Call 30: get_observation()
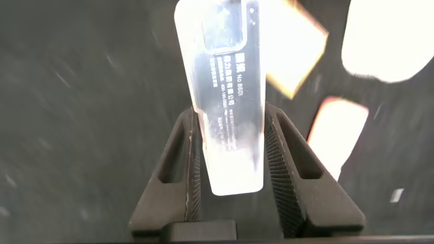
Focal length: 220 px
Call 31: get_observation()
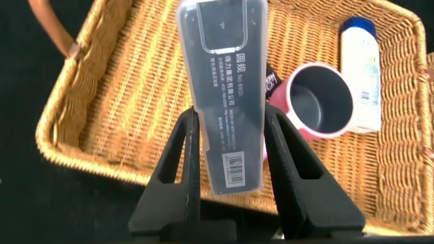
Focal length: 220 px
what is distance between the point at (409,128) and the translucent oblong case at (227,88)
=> That's roughly 0.314 m.
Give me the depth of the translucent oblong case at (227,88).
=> That's 0.101 m.
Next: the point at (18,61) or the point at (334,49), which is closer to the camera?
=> The point at (18,61), by the look of it.
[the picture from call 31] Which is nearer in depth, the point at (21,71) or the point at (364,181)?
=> The point at (21,71) is in front.
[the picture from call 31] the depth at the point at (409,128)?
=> About 0.292 m.
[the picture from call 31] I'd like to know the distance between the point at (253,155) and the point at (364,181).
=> Estimated: 0.263 m.
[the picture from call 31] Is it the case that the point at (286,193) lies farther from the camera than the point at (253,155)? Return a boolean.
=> False
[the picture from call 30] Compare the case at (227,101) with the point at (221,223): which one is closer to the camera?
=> Should be the point at (221,223).
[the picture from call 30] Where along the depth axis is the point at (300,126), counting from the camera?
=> 0.259 m.
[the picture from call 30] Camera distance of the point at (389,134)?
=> Its depth is about 0.295 m.
